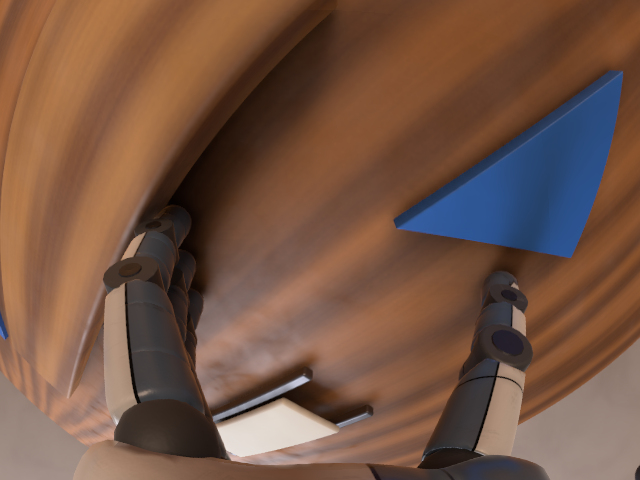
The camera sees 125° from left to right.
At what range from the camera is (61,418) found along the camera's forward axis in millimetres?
395

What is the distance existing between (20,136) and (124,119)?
0.078m

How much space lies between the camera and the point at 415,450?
229 millimetres

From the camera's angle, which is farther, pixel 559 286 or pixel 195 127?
pixel 559 286

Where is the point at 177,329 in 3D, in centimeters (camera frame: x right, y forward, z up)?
(-3.4, 6.2, -2.1)

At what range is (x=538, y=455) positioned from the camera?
109.5 centimetres

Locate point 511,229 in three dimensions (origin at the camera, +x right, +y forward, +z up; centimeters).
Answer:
(8.2, 10.7, 0.5)

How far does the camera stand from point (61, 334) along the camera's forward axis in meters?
0.147

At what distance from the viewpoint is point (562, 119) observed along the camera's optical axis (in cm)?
8.3

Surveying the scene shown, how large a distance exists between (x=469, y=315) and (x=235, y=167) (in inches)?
5.51

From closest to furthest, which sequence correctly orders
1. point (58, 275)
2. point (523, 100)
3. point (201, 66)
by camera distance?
point (201, 66) → point (523, 100) → point (58, 275)

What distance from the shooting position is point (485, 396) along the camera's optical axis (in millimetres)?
61

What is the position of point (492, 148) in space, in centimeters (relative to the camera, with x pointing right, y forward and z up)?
(7.1, 10.2, 3.8)

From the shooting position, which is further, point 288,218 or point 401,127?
point 288,218

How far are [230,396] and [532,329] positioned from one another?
0.723 ft

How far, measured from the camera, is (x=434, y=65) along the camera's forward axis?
0.091 m

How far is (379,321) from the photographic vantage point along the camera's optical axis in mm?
148

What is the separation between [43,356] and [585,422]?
2.278 metres

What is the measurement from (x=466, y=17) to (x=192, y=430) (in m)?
0.144

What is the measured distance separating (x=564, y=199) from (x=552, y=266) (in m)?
0.046

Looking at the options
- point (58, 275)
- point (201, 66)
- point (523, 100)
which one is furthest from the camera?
point (58, 275)

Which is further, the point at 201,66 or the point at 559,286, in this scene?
the point at 559,286

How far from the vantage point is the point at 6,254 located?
11.9 cm
